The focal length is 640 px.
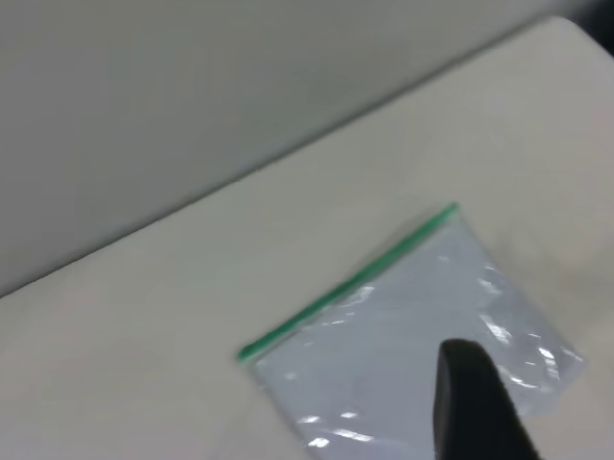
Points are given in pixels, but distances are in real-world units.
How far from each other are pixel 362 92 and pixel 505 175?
166 mm

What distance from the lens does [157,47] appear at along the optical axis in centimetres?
43.7

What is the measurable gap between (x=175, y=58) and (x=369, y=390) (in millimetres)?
303

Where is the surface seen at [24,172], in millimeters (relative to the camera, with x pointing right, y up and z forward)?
(-204, 42, 469)

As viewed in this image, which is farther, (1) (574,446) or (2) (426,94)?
(2) (426,94)

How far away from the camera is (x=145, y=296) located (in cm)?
56.2

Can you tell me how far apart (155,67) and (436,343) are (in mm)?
321

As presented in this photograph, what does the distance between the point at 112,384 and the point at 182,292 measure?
0.311ft

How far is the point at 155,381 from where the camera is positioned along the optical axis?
0.53m

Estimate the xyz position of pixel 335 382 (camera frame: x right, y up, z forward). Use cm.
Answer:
(2.4, -12.8, 53.0)

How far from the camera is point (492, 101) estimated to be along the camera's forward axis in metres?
0.69

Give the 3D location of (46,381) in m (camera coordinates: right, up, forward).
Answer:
(-0.211, -0.123, 0.523)

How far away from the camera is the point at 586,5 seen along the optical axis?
79.2 cm

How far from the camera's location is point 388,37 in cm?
59.4

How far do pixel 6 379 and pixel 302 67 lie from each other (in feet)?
1.17

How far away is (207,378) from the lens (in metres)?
0.53

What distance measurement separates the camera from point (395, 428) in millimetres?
515

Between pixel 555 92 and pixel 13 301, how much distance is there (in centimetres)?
58.3

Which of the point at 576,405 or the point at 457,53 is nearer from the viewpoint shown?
the point at 576,405

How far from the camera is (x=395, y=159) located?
0.65 meters
